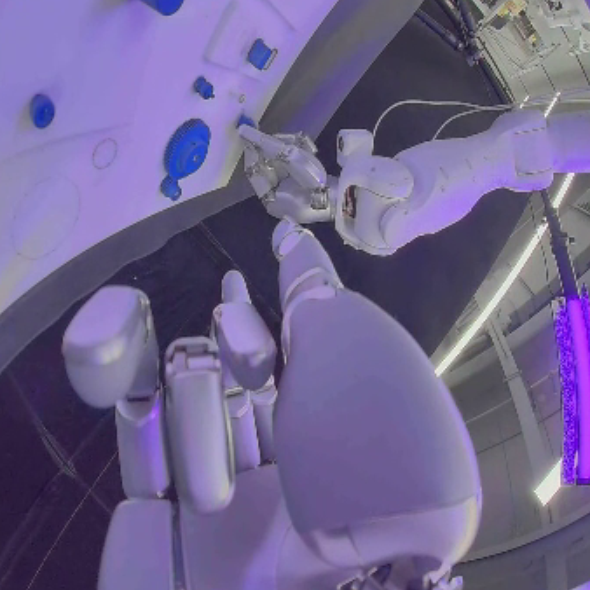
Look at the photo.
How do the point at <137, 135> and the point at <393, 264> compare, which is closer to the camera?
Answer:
the point at <137, 135>
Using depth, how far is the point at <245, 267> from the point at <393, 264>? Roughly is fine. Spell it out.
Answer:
sixty-six centimetres
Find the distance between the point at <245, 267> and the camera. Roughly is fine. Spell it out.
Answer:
eighty-six centimetres
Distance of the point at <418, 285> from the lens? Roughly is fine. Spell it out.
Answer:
one hundred six centimetres
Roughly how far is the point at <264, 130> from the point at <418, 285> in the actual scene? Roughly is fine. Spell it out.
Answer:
ninety-seven centimetres
